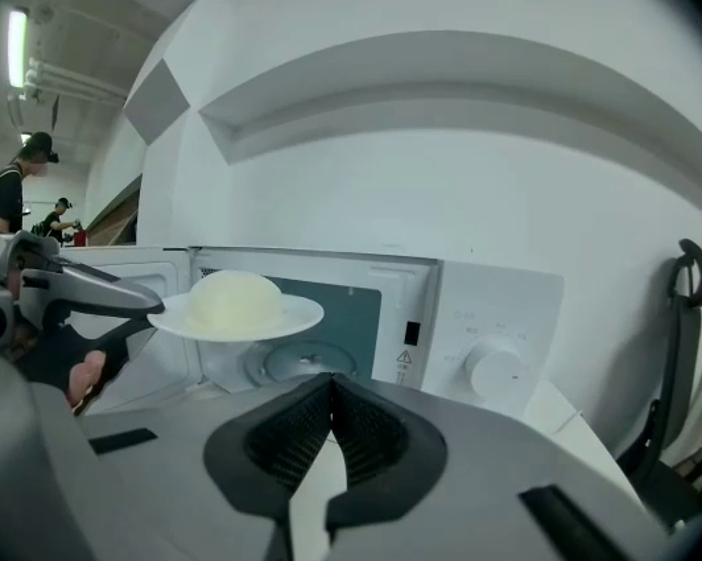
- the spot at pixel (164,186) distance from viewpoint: 45.1 cm
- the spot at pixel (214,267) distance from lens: 24.4 cm
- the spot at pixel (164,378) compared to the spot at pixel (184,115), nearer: the spot at pixel (164,378)
